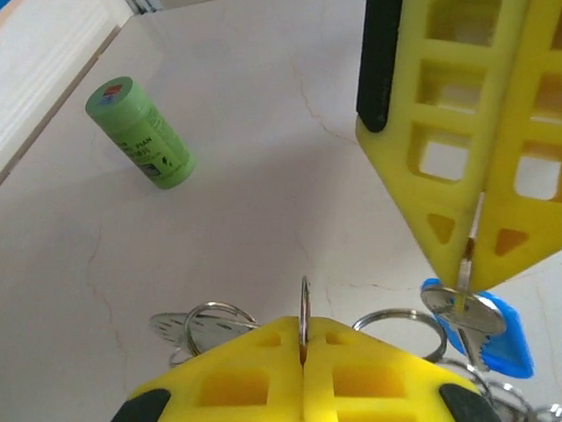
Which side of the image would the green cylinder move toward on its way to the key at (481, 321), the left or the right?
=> Right
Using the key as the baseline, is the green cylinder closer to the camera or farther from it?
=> Farther
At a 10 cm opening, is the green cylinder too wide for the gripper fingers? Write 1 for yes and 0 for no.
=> 0
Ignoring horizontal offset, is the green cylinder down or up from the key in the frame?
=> Up
